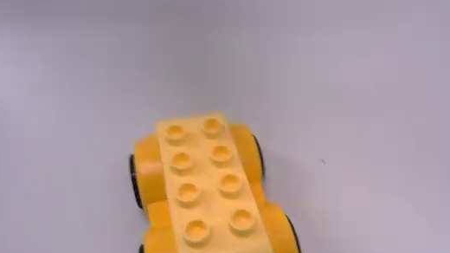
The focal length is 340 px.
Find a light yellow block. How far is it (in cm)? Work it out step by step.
Pixel: (223, 244)
Opposite edges: (173, 227), (259, 210)
Size in the image = √((259 − 173)² + (227 − 210)²) = 88 px
Physical size ≈ 3.2 cm
Depth = focal length × physical size ÷ size in the image = 340 × 3.2 ÷ 88 = 12.4 cm
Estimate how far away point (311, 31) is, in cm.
28.8
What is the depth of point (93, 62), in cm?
24.6
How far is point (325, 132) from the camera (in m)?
0.212
